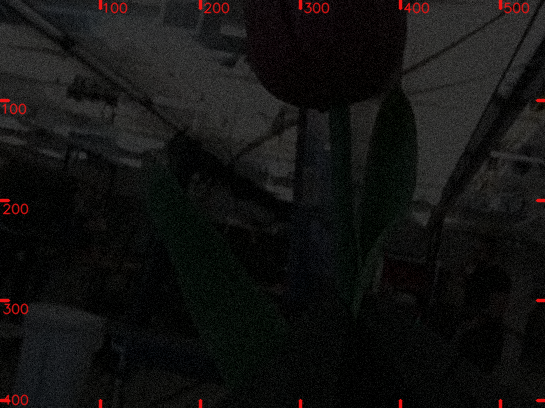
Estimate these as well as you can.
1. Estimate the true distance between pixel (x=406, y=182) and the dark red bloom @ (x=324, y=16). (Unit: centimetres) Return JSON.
{"value_cm": 4}
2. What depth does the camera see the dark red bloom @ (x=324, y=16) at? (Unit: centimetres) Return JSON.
{"value_cm": 9}
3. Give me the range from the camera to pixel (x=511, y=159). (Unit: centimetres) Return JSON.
{"value_cm": 473}
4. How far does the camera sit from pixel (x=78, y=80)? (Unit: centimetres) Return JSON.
{"value_cm": 527}
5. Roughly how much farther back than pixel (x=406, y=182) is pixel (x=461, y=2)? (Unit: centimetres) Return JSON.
{"value_cm": 284}
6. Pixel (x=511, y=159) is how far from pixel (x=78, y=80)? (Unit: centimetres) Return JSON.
{"value_cm": 432}
